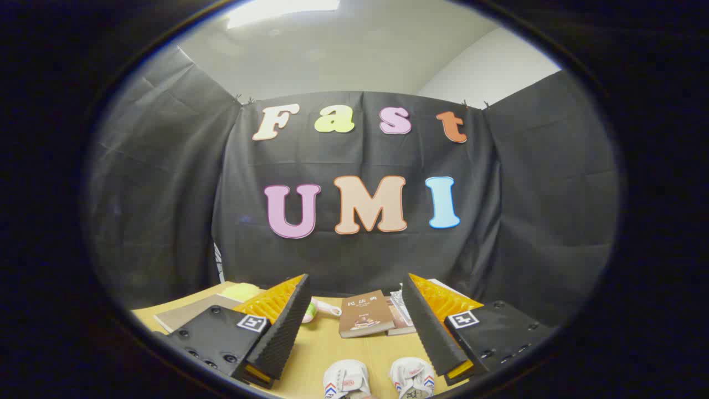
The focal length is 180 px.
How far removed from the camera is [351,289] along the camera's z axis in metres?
0.828

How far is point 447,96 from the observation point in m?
1.444

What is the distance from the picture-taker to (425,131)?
0.995 meters

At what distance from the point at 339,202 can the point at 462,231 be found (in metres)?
0.679

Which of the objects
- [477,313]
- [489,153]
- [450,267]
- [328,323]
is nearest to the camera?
[477,313]

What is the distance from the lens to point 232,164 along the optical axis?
903mm

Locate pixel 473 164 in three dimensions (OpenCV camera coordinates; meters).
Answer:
(0.709, -0.299, 0.946)

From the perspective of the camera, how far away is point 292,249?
2.795ft

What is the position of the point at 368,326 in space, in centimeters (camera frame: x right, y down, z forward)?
(2.4, 39.1, 40.6)

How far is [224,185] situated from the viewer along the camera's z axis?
0.864 meters

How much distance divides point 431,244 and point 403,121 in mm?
850

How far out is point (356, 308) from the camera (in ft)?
1.767

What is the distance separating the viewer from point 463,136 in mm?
1002

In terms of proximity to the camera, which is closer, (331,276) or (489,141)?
(331,276)

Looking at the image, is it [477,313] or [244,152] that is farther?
[244,152]

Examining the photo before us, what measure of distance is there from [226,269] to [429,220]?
3.916ft

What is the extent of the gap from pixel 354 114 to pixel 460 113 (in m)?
0.807

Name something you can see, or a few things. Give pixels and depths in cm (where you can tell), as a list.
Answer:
- light wooden counter (326, 349)
- flat grey-brown book (188, 313)
- brown book (365, 313): 49.2 cm
